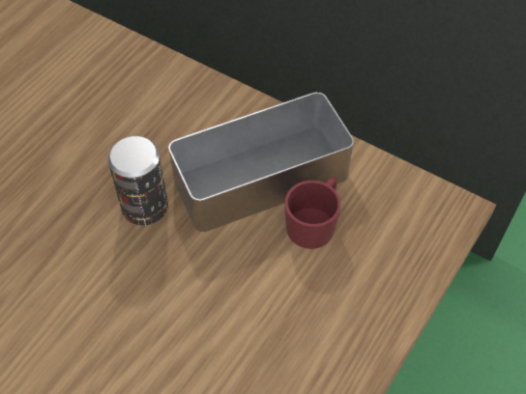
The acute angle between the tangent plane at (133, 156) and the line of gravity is 90 deg.
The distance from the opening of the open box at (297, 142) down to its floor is 7.6 cm.
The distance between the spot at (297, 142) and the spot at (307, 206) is 11.9 cm.
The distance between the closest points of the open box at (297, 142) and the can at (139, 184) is 1.9 cm.
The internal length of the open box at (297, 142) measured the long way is 23.0 cm.
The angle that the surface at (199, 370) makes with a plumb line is 90 deg.
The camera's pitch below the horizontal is 56 deg.
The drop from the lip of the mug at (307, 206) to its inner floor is 5.6 cm.
